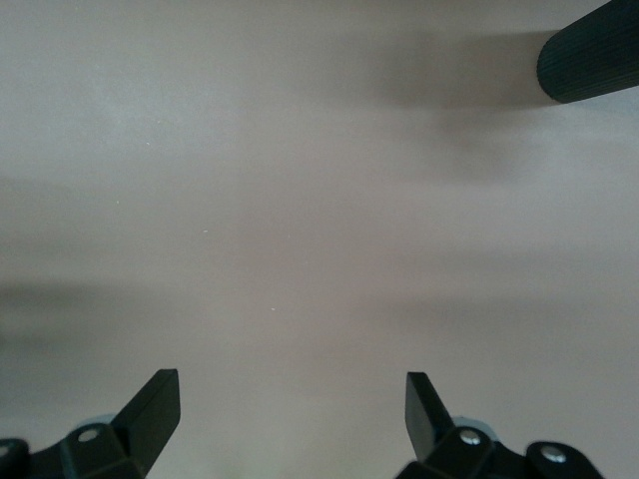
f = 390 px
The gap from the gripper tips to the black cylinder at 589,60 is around 0.45 m.
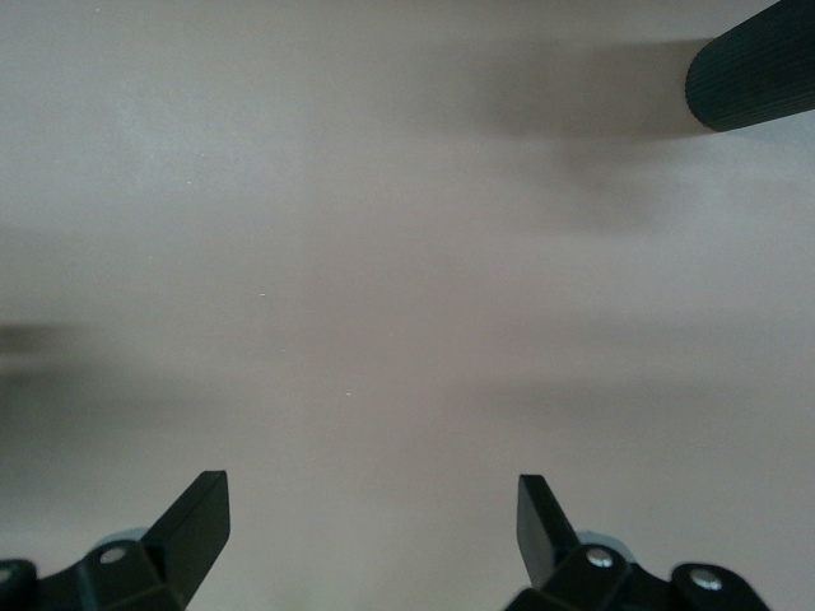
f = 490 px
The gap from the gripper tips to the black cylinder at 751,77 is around 0.45 m.
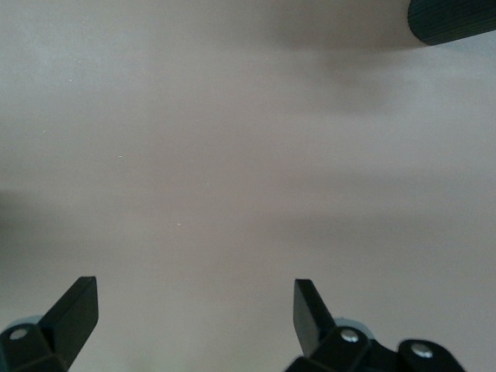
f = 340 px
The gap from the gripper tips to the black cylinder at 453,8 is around 0.45 m.
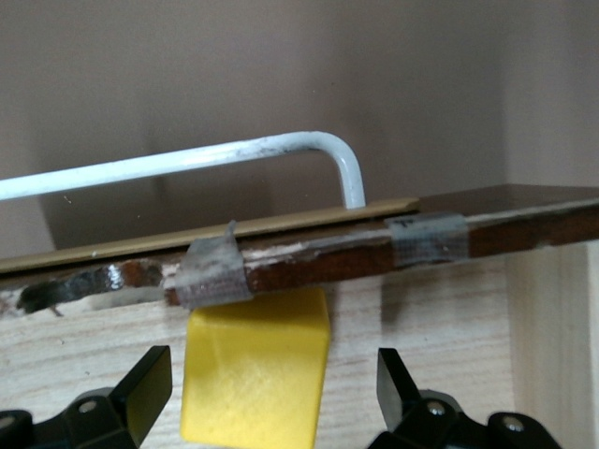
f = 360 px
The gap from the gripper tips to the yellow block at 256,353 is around 0.04 m.
